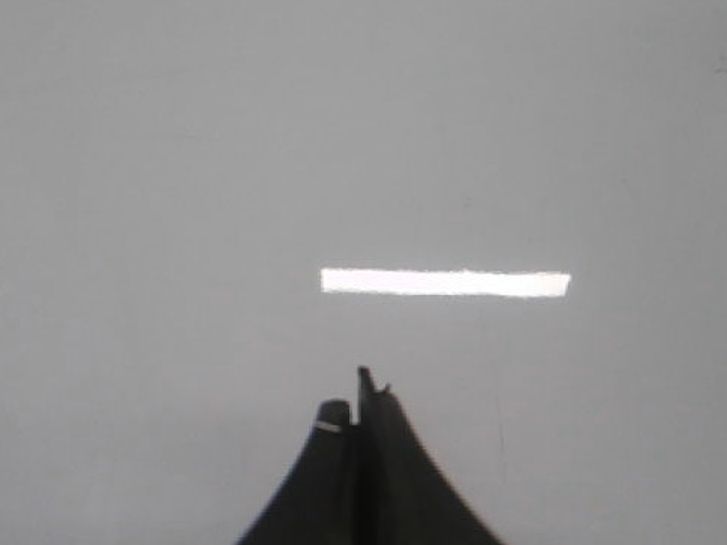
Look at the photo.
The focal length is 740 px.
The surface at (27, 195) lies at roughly 38 centimetres from the camera.
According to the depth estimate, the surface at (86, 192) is 37 centimetres from the camera.
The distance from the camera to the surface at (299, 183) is 37 centimetres.
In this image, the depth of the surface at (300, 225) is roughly 37 centimetres.
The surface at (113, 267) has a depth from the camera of 37 centimetres.
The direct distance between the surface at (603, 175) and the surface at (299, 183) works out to 15 centimetres.
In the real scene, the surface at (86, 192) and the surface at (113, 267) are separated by 4 centimetres, point to point.
